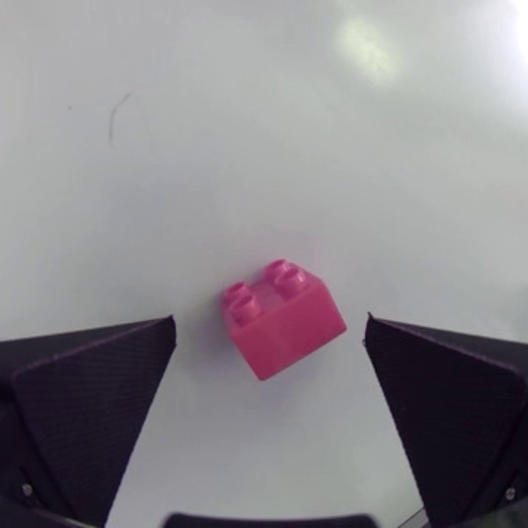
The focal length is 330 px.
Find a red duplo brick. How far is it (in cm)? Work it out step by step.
Position in the image: (283, 319)
Edge pixels: (234, 342), (326, 286)
Size in pixels = √((326 − 234)² + (342 − 286)²) = 108 px
True size ≈ 3.4 cm
Distance from the camera = focal length × true size / size in pixels = 330 × 3.4 / 108 = 10.4 cm
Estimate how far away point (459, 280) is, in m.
0.154
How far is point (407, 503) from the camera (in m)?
0.179
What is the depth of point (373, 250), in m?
0.138
